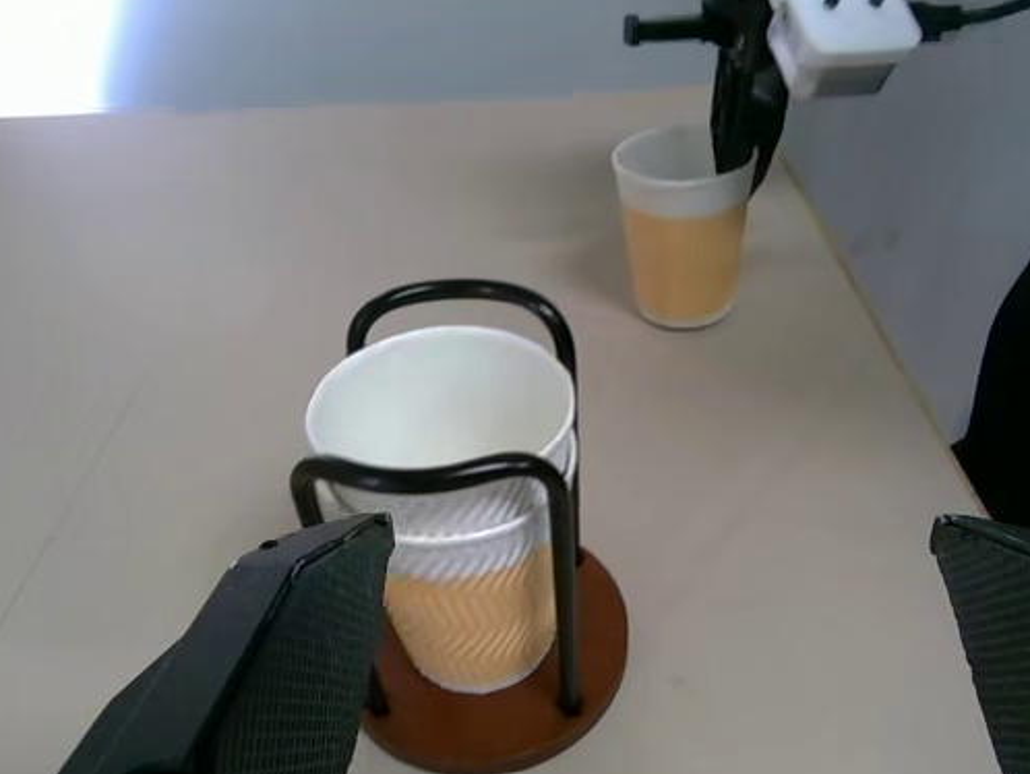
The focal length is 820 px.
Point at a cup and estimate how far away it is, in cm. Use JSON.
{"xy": [685, 210], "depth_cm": 36.8}
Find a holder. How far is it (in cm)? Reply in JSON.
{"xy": [441, 731], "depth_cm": 26.0}
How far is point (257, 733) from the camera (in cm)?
6.6
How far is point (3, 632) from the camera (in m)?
0.305
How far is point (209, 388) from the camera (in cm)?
40.3
